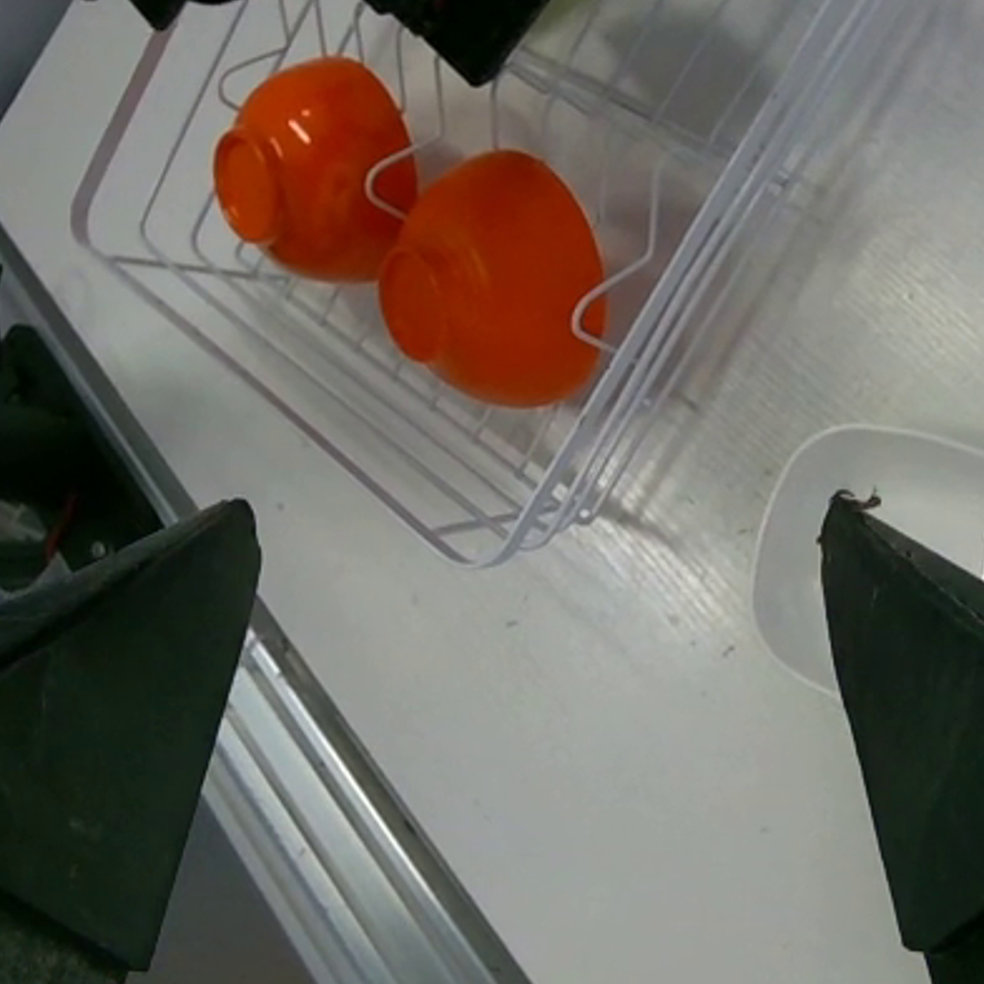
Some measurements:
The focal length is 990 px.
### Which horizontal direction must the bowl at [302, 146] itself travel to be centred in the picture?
right

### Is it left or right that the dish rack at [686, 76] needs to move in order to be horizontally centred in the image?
left

